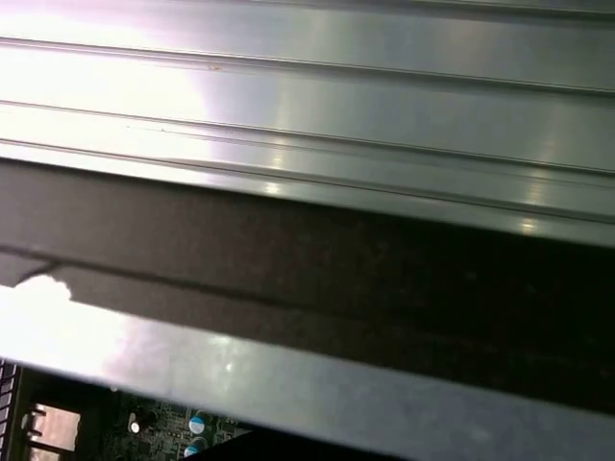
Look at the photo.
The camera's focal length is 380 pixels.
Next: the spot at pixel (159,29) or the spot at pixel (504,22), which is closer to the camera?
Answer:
spot at pixel (504,22)
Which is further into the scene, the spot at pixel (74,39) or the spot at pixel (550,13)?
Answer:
spot at pixel (74,39)
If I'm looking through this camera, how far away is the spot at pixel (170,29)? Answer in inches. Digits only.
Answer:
8.5
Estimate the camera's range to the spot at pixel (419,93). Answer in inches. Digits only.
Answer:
7.7
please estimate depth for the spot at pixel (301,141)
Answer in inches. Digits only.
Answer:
8.1
